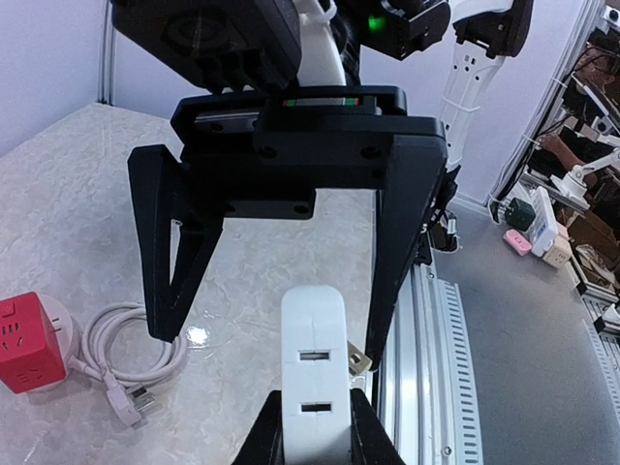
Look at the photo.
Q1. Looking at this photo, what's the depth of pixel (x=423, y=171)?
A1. Roughly 4.2in from the viewpoint.

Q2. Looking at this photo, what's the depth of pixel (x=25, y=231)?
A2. Roughly 14.1in from the viewpoint.

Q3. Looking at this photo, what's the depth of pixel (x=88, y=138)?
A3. Roughly 22.2in from the viewpoint.

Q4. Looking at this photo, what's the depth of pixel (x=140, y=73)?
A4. Roughly 28.1in from the viewpoint.

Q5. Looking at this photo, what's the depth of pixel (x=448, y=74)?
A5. Roughly 24.6in from the viewpoint.

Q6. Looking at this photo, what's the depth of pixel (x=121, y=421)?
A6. Roughly 9.6in from the viewpoint.

